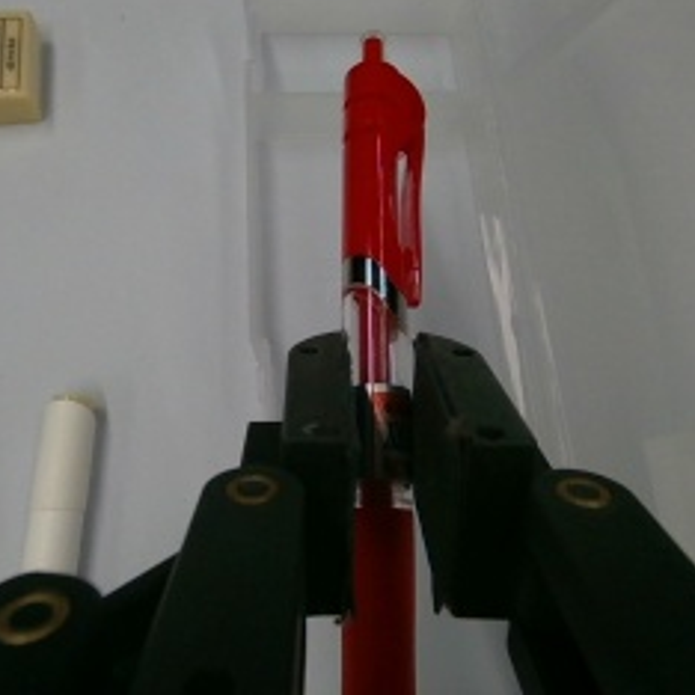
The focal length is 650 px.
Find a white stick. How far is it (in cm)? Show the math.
Location: (63, 467)
Edges: (33, 481), (86, 489)
Apparent size = sqrt((86 - 33)^2 + (489 - 481)^2) = 54 px
Physical size: about 1.2 cm
Depth = focal length * physical size / apparent size = 650 * 1.2 / 54 = 14.4 cm
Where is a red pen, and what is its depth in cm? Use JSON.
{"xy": [381, 96], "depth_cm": 10.6}
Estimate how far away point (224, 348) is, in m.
0.179
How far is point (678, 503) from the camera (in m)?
0.130
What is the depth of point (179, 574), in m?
0.054
